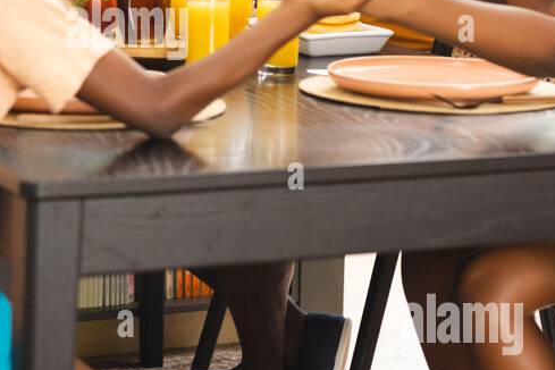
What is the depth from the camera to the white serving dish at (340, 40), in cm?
204.5
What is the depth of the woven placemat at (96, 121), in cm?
152.1
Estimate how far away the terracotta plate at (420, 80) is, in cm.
172.9
